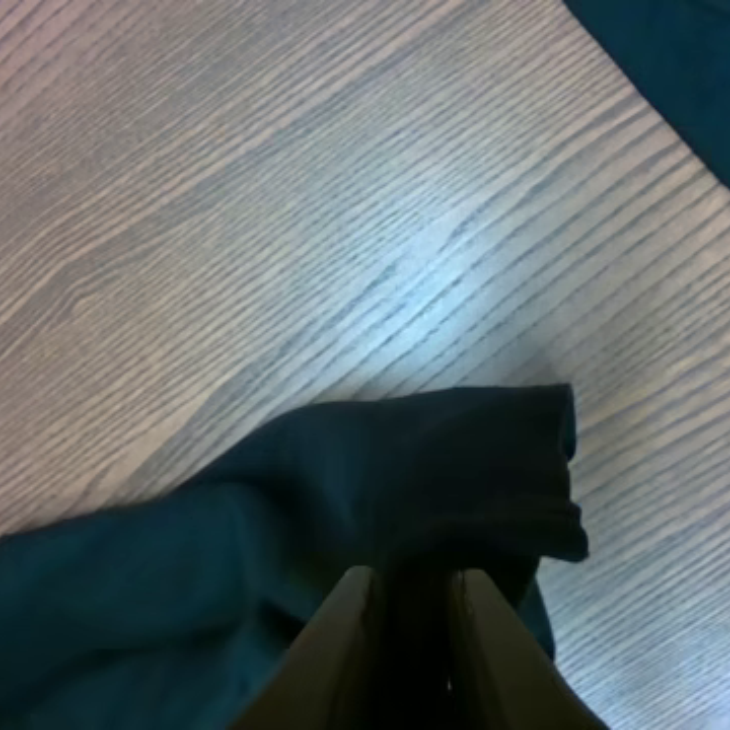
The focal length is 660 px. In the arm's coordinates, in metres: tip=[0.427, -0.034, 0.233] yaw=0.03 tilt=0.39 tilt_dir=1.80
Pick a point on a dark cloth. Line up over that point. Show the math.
Dark cloth: pixel (120, 619)
Spot straight below the gripper: (455, 411)
Error right in the picture ≈ -0.173 m
Error up in the picture ≈ -0.112 m
Picture right, in the arm's axes = (cos(yaw), sin(yaw)) = (cos(0.03), sin(0.03)) = (1.000, 0.030)
Picture up, in the arm's axes = (-sin(yaw), cos(yaw)) = (-0.030, 1.000)
Move = error right × picture right + error up × picture up = -0.173 × (1.000, 0.030) + (-0.112) × (-0.030, 1.000) = (-0.170, -0.117) m
New position = tip + move = (0.427, -0.034) + (-0.170, -0.117) = (0.257, -0.151) m
Length of the move = √((-0.170)² + (-0.117)²) = 0.206 m
Lined up before moving (within 0.02 m)? 0.206 ≥ 0.02, so no
